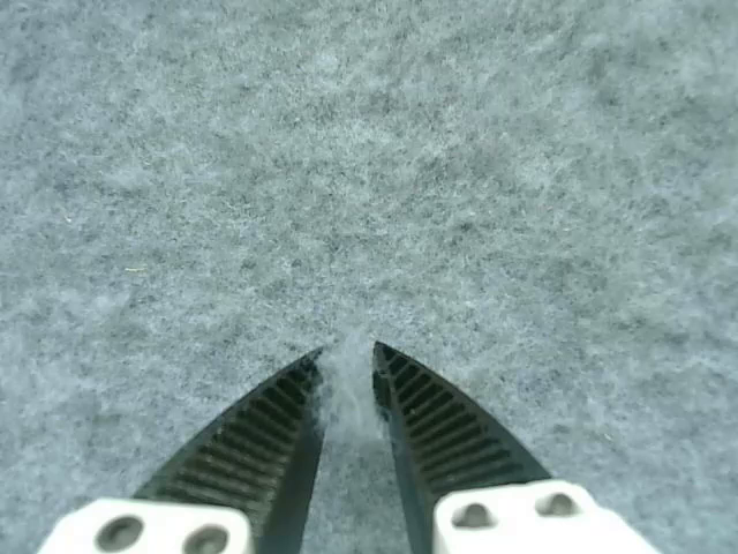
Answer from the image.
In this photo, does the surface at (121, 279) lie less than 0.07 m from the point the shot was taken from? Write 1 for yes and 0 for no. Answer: 0
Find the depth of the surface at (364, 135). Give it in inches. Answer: I'd say 5.6 in.
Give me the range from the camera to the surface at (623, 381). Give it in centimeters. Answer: Looks like 12.7 cm.
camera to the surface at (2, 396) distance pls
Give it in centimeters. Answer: 14.7 cm or so.
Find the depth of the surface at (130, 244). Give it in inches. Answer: It's 5.8 in away.
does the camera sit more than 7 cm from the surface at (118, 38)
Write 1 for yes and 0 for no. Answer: 1
